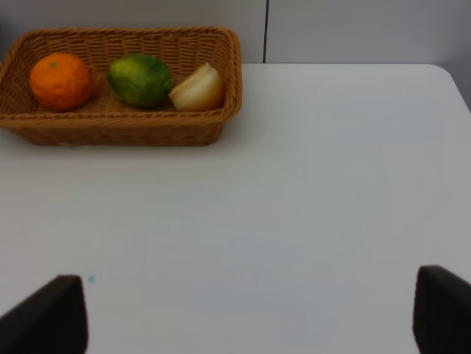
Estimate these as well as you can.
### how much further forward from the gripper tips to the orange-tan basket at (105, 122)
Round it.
37 cm

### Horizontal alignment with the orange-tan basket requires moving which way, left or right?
left

